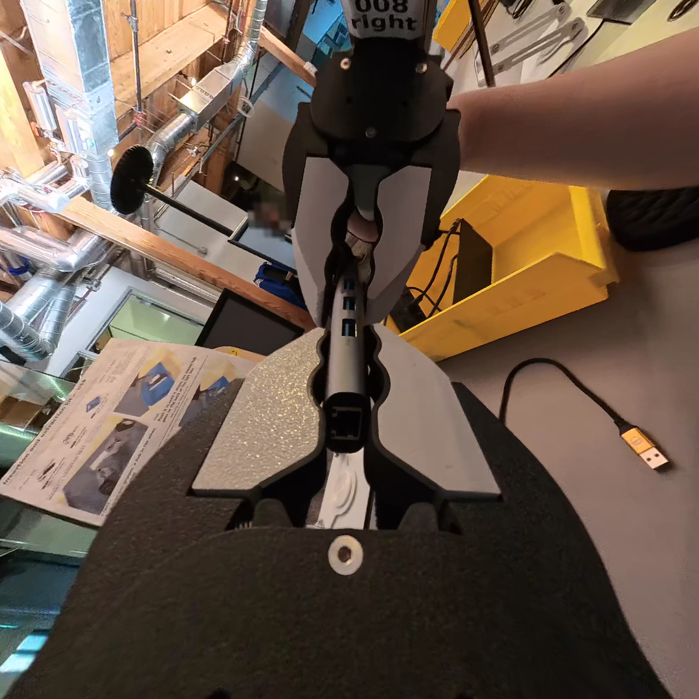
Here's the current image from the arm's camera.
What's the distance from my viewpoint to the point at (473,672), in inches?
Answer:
1.5 in.
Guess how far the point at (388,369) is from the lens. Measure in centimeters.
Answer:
9.9 cm.
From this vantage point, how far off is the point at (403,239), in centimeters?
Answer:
15.3 cm.
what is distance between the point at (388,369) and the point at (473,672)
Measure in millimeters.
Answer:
70 mm.
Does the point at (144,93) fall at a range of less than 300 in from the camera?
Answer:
Yes.
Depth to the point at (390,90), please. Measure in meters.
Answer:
0.154 m.
